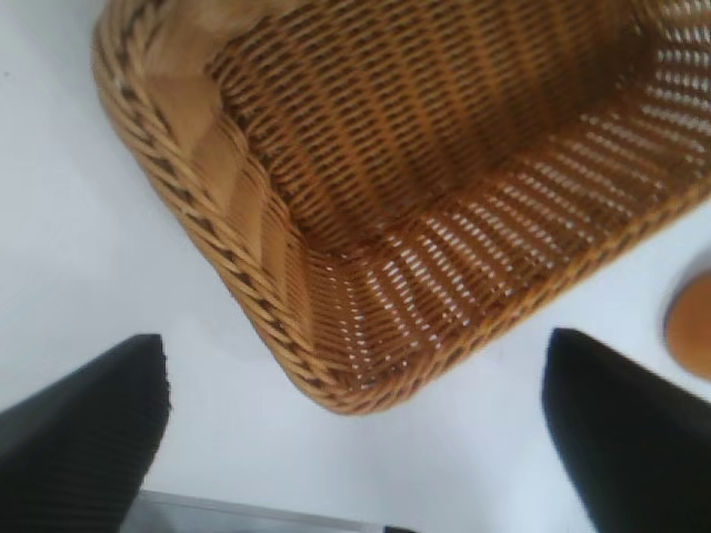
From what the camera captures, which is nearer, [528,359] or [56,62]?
[56,62]

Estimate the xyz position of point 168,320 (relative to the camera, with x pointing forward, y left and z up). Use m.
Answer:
(0.302, 0.102, -0.036)

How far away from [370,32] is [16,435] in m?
0.24

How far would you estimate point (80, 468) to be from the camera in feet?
0.29

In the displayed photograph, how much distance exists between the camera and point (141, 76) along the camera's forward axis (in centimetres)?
17.9

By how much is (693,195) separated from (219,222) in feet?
0.72

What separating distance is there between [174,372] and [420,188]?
6.64 inches

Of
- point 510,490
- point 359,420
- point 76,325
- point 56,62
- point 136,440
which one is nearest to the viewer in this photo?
point 136,440

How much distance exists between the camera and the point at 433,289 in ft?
0.94

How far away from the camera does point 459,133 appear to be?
311 mm

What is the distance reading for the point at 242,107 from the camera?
270mm

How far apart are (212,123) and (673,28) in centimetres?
25.1

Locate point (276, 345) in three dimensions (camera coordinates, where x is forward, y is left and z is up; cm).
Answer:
(23.1, 3.5, -3.8)

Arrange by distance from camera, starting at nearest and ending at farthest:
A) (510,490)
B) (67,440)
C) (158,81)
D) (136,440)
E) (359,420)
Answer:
(67,440) < (136,440) < (158,81) < (359,420) < (510,490)

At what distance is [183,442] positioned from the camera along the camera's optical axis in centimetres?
33.7

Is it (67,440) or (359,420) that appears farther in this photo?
(359,420)

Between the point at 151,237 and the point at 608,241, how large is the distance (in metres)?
0.22

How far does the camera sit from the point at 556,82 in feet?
1.05

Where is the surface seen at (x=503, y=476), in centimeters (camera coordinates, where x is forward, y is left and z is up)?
(45.4, -11.1, -17.7)

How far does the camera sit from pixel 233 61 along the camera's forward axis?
0.26 meters

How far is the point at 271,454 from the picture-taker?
1.200 ft

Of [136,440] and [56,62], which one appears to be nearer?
[136,440]

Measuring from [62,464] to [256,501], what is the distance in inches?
12.66
